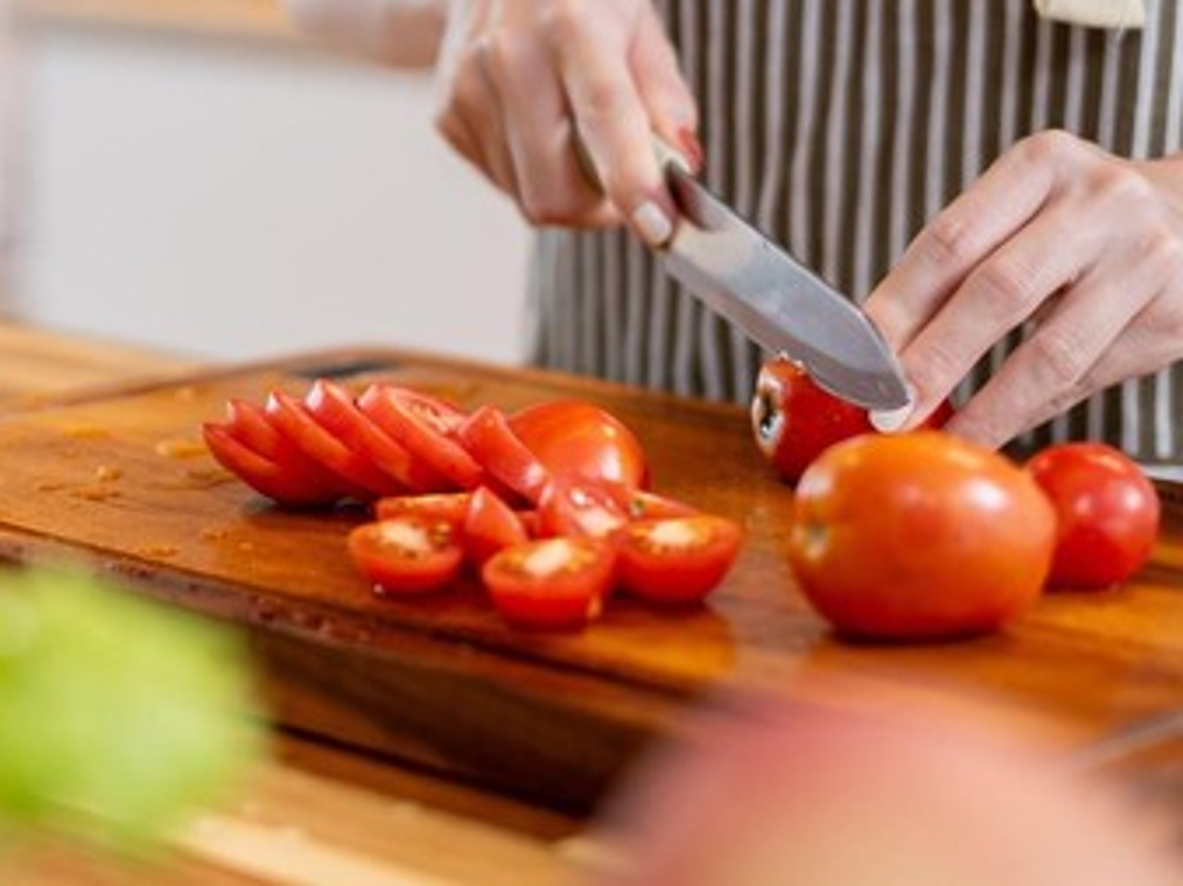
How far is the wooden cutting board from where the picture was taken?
about 1.10 m
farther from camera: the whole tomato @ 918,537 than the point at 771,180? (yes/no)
no
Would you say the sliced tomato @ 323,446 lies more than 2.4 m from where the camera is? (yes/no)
no
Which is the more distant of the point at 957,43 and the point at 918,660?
the point at 957,43
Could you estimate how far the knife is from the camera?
about 1.33 m
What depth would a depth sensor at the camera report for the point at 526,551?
about 1.16 m
